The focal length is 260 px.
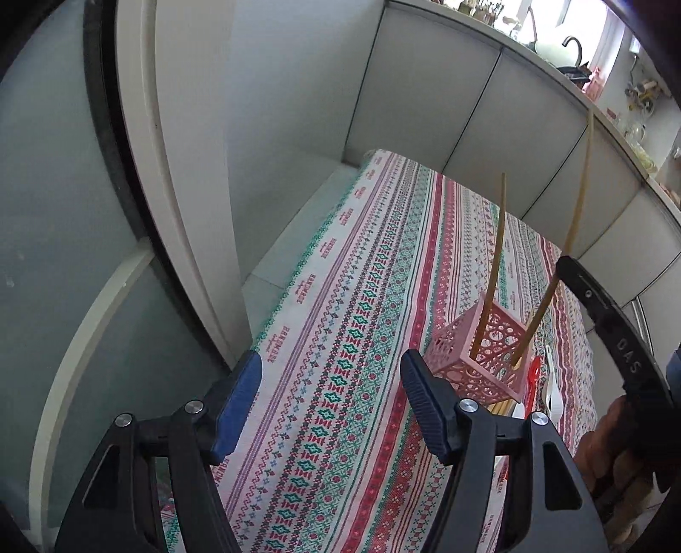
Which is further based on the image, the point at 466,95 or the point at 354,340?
the point at 466,95

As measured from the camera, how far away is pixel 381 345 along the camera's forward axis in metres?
0.275

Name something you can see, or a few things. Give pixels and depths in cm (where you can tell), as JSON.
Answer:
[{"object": "basket", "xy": [481, 362]}, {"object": "patterned tablecloth", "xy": [341, 298], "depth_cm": 29.6}]

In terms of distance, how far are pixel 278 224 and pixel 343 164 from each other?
0.523 metres

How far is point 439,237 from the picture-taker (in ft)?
1.320

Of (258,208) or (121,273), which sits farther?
(258,208)

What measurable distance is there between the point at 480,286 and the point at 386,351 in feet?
0.691

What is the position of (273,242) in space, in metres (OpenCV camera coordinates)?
(-0.171, -0.131, 0.736)

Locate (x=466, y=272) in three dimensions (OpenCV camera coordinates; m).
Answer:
(0.209, -0.024, 0.371)

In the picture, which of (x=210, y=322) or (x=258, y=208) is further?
(x=258, y=208)

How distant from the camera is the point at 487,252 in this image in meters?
0.415

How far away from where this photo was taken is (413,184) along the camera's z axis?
0.468 m

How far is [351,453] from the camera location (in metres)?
0.210

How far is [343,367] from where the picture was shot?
0.254 m

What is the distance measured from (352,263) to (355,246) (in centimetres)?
3.1

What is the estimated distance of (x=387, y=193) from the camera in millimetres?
435

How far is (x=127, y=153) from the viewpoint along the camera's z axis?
8.4 centimetres

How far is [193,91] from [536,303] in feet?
1.820
